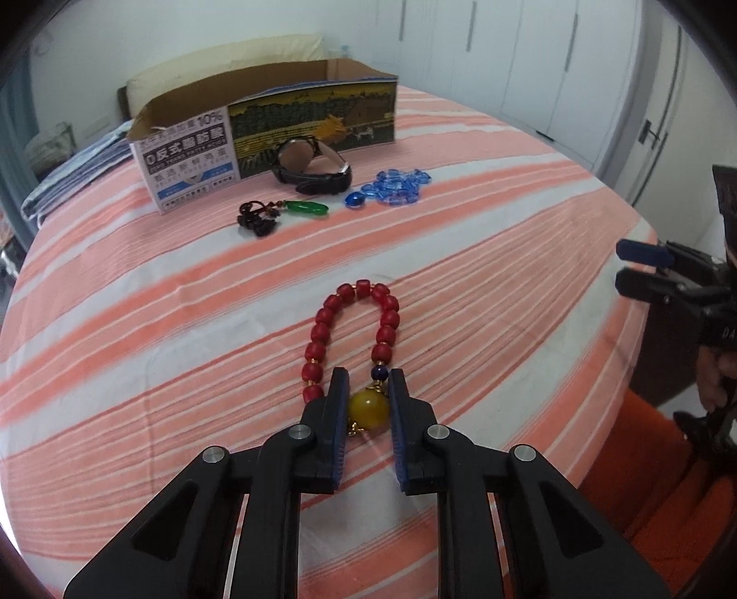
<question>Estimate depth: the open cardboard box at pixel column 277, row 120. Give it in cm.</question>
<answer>20.9 cm</answer>
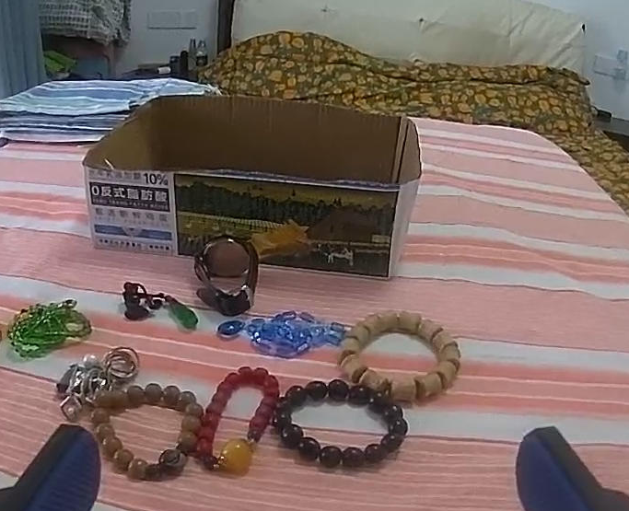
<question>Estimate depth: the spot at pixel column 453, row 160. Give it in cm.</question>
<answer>78.0 cm</answer>
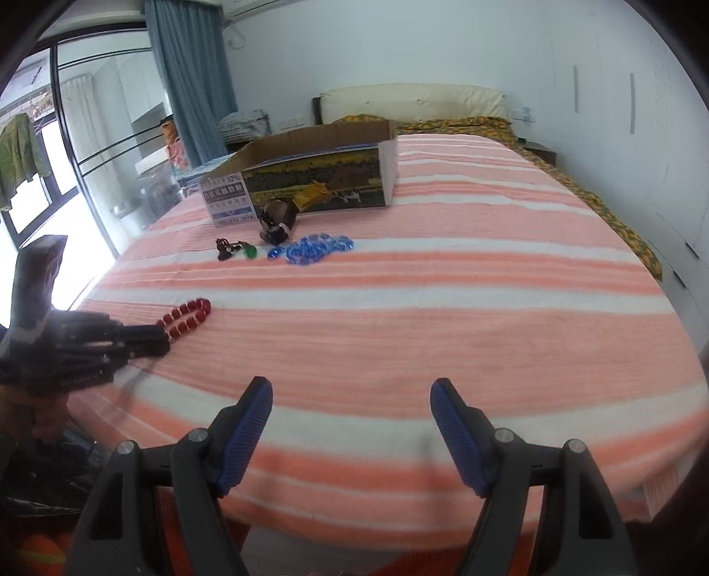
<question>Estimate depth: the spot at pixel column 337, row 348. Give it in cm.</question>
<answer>18.1 cm</answer>
